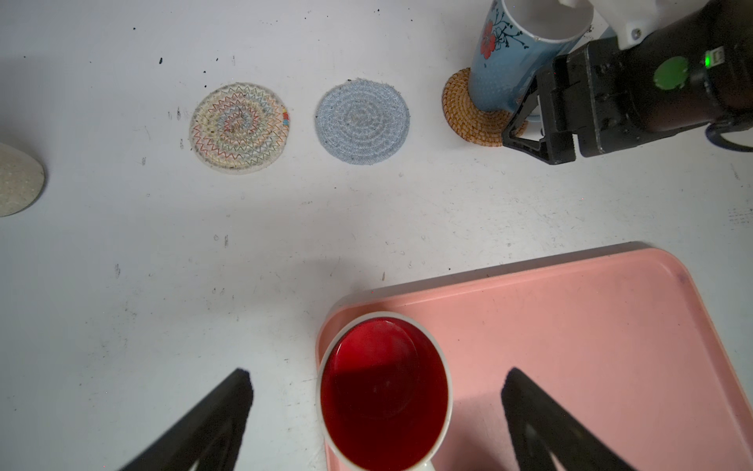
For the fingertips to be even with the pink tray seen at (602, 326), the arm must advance 13 cm.
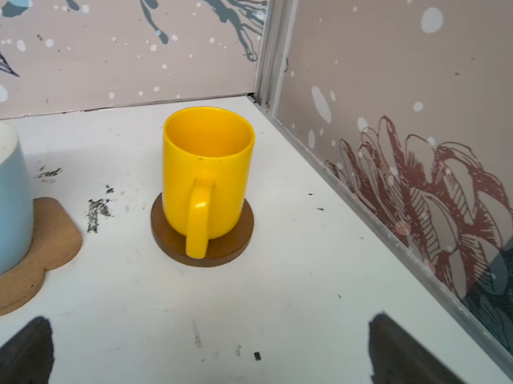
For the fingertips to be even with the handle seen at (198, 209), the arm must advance 13 cm.
